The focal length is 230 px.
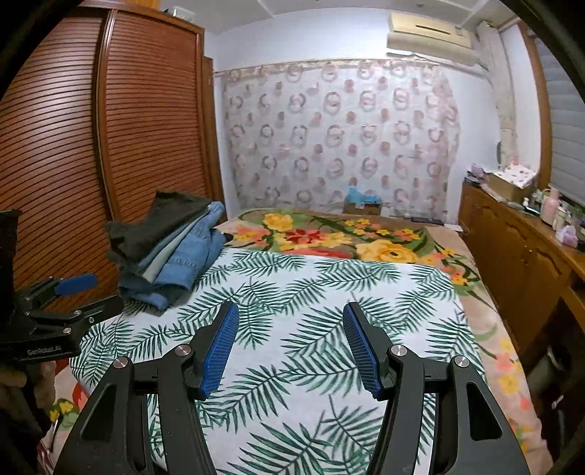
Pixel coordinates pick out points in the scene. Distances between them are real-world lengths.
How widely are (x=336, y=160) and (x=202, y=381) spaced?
212.3 centimetres

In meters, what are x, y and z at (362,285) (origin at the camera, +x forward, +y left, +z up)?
(0.406, -0.135, -0.066)

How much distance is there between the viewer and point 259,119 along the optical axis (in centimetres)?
194.0

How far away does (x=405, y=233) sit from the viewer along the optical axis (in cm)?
122.3

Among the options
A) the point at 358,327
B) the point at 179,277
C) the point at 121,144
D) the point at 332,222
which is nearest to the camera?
the point at 358,327

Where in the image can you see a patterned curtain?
(340, 135)

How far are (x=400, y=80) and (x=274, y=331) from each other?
2.184 meters

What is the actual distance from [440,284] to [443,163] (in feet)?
6.005

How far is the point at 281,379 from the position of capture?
251mm

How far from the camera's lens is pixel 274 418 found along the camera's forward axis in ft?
0.662

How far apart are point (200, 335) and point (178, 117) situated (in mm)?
1298

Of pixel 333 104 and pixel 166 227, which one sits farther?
pixel 333 104

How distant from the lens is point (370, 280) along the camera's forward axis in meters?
0.418

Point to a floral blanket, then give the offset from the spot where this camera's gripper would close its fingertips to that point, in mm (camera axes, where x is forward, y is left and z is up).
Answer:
(347, 238), offset (1078, -313, 101)

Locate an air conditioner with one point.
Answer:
[431,37]

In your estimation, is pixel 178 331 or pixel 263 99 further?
pixel 263 99

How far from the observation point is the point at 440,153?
156.3 centimetres

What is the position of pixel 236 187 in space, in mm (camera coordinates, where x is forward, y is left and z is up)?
(2361, 584, 677)

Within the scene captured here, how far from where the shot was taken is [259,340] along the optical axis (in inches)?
12.14

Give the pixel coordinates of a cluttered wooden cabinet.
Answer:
(512, 249)

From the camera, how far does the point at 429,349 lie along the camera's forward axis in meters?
0.259

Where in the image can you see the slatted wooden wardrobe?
(110, 128)
